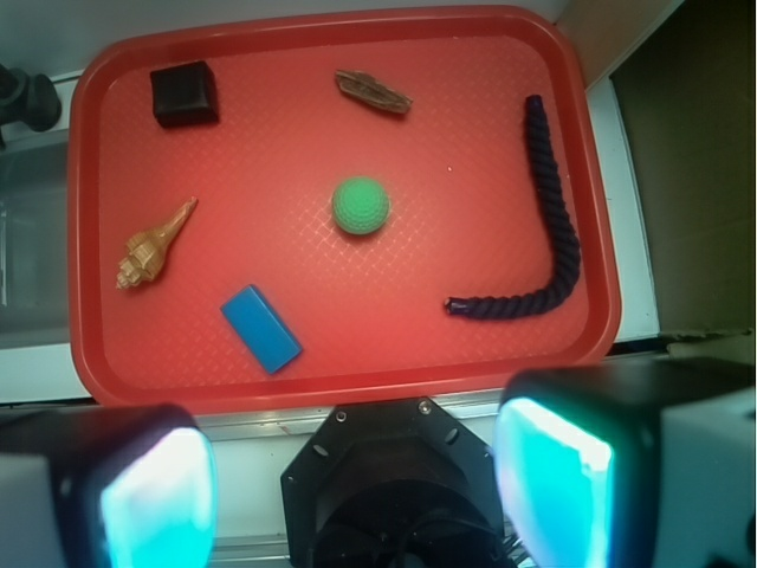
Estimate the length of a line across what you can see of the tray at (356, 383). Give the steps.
Physical size ~ 40.6 cm
Edges: (68, 235), (602, 182)
Apparent size = sqrt((602 - 68)**2 + (235 - 182)**2) = 537 px
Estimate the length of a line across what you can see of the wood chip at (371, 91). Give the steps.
Physical size ~ 6.5 cm
Edges: (335, 73), (408, 110)
Apparent size = sqrt((408 - 335)**2 + (110 - 73)**2) = 82 px
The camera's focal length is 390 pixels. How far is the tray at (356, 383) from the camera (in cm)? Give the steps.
Depth = focal length * physical size / apparent size = 390 * 40.6 / 537 = 29.5 cm
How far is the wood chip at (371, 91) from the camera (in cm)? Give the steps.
Depth = focal length * physical size / apparent size = 390 * 6.5 / 82 = 30.9 cm
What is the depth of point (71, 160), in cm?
28.6
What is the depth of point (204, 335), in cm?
28.8
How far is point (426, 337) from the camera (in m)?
0.293
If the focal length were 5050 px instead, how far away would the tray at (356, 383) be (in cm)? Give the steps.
Depth = focal length * physical size / apparent size = 5050 * 40.6 / 537 = 381.8 cm
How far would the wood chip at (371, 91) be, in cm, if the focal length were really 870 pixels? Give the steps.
Depth = focal length * physical size / apparent size = 870 * 6.5 / 82 = 69.0 cm
